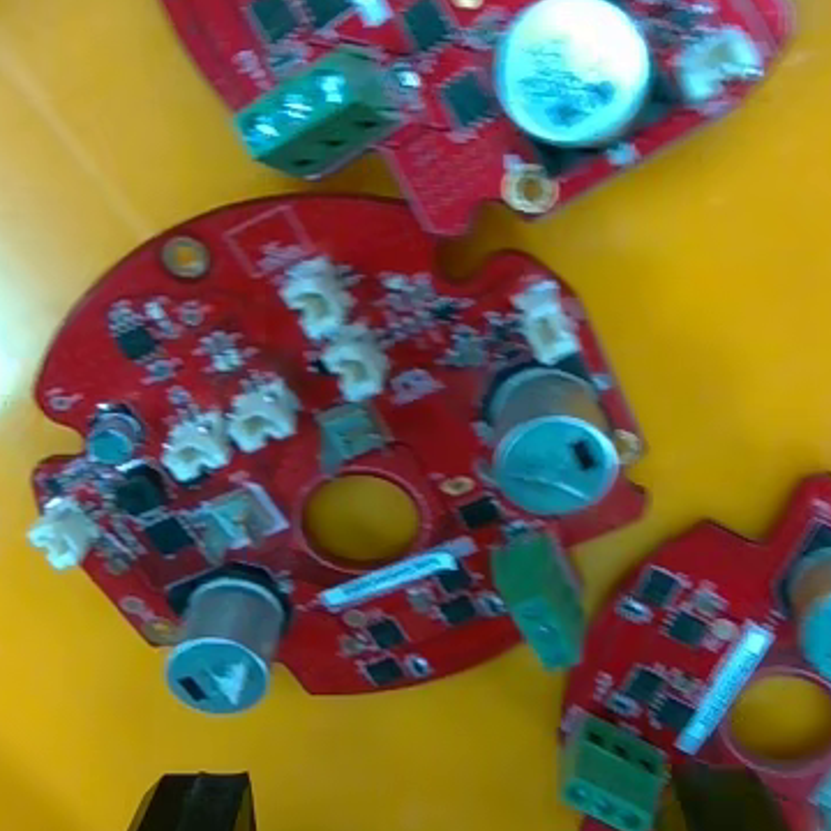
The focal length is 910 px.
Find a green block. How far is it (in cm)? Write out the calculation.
Pixel: (624, 781)
Edges: (593, 817), (634, 735)
Size in the image = √((634 - 593)² + (817 - 735)²) = 92 px
Real size ≈ 1.6 cm
Distance = focal length · real size / size in the image = 910 · 1.6 / 92 = 15.8 cm
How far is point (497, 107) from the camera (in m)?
0.114
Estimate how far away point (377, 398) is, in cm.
13.5
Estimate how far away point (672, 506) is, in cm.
14.9
